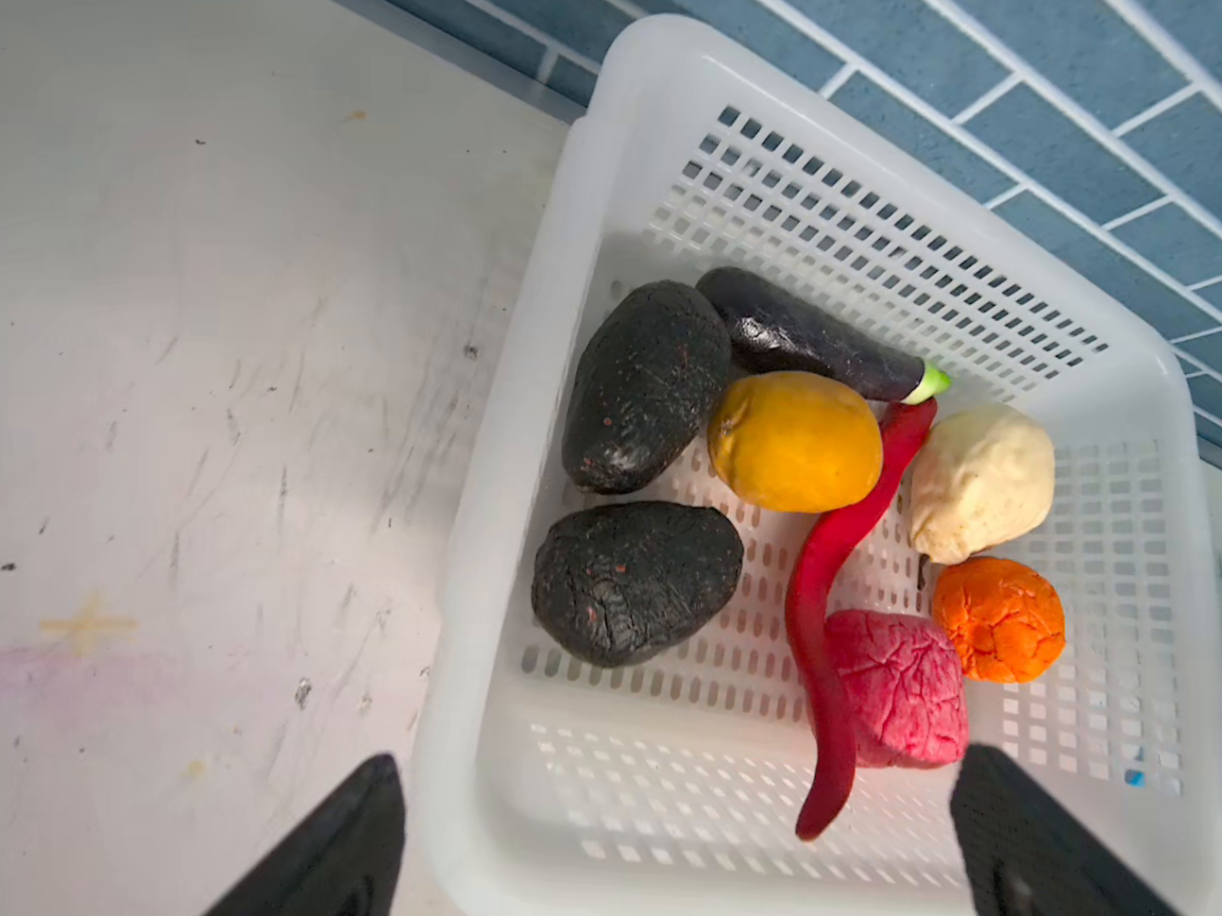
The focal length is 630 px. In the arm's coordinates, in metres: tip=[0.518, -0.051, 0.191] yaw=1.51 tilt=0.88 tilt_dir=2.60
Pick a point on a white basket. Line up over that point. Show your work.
White basket: at (502, 479)
Going straight down, the gripper lands at: (443, 676)
Gap right in the picture ≈ -0.009 m, after correcting for the viewing angle (in raw pixels, the point is right of the landing spot)
Gap up in the picture ≈ 0.053 m
Picture right, in the arm's axes = (cos(yaw), sin(yaw)) = (cos(1.51), sin(1.51)) = (0.061, 0.998)
Picture up, in the arm's axes = (-sin(yaw), cos(yaw)) = (-0.998, 0.061)
Move = gap right · picture right + gap up · picture up = -0.009 · (0.061, 0.998) + 0.053 · (-0.998, 0.061) = (-0.053, -0.006) m
Target = tip + move = (0.518, -0.051) + (-0.053, -0.006) = (0.465, -0.057) m
Distance to move = √((-0.053)² + (-0.006)²) = 0.053 m
Lined up already (within 0.02 m)? 0.053 ≥ 0.02, so no
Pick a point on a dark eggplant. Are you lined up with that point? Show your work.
Dark eggplant: at (807, 335)
Going straight down, the gripper lands at: (443, 676)
Gap right in the picture ≈ 0.144 m
Gap up in the picture ≈ 0.139 m
Picture right, in the arm's axes = (cos(yaw), sin(yaw)) = (cos(1.51), sin(1.51)) = (0.061, 0.998)
Picture up, in the arm's axes = (-sin(yaw), cos(yaw)) = (-0.998, 0.061)
Move = gap right · picture right + gap up · picture up = 0.144 · (0.061, 0.998) + 0.139 · (-0.998, 0.061) = (-0.130, 0.152) m
Target = tip + move = (0.518, -0.051) + (-0.130, 0.152) = (0.388, 0.101) m
Distance to move = √((-0.130)² + 0.152²) = 0.200 m
Lined up (within 0.02 m)? 0.200 ≥ 0.02, so no
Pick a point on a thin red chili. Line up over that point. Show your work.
Thin red chili: at (817, 606)
Going straight down, the gripper lands at: (443, 676)
Gap right in the picture ≈ 0.155 m
Gap up in the picture ≈ 0.022 m
Picture right, in the arm's axes = (cos(yaw), sin(yaw)) = (cos(1.51), sin(1.51)) = (0.061, 0.998)
Picture up, in the arm's axes = (-sin(yaw), cos(yaw)) = (-0.998, 0.061)
Move = gap right · picture right + gap up · picture up = 0.155 · (0.061, 0.998) + 0.022 · (-0.998, 0.061) = (-0.013, 0.156) m
Target = tip + move = (0.518, -0.051) + (-0.013, 0.156) = (0.505, 0.105) m
Distance to move = √((-0.013)² + 0.156²) = 0.157 m
Lined up already (within 0.02 m)? 0.157 ≥ 0.02, so no
